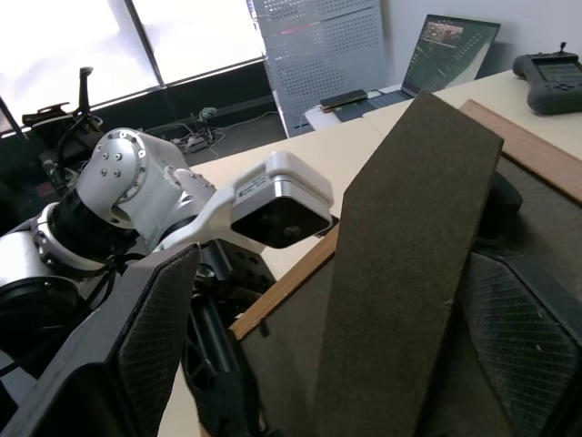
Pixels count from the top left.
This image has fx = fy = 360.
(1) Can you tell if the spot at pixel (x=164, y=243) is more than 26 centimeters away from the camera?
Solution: nope
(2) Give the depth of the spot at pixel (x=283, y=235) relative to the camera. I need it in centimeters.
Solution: 19 centimeters
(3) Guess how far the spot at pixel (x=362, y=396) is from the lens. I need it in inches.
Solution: 4 inches
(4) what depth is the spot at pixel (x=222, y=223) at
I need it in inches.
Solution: 8 inches
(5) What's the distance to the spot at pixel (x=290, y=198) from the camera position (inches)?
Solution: 6 inches
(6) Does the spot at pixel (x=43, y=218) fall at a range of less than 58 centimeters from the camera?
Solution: yep
